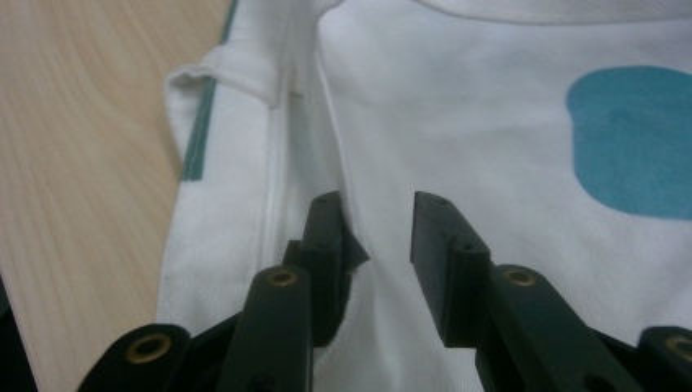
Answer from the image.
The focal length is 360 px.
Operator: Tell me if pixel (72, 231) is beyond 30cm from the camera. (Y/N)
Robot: N
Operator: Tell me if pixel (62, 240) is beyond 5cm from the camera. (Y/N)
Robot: Y
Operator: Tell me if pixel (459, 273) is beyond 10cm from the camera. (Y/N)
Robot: N
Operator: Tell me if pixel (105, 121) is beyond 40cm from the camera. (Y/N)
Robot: N
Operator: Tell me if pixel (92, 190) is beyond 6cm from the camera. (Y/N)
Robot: Y
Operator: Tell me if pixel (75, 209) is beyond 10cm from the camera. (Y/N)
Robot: Y
